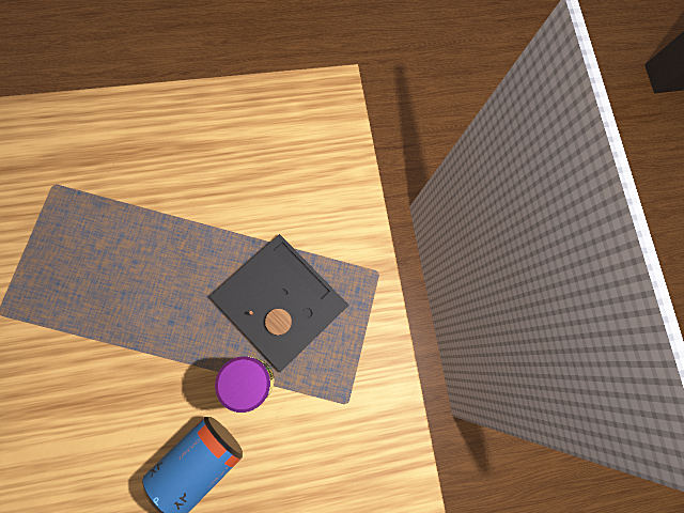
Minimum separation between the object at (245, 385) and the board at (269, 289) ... 0.2 inches
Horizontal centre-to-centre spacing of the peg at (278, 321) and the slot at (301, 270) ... 3.3 inches
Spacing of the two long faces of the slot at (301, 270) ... 0.7 inches
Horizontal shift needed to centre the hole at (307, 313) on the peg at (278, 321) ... 1.7 inches
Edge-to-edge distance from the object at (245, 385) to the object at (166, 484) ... 1.4 inches
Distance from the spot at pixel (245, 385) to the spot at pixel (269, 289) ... 6.9 inches
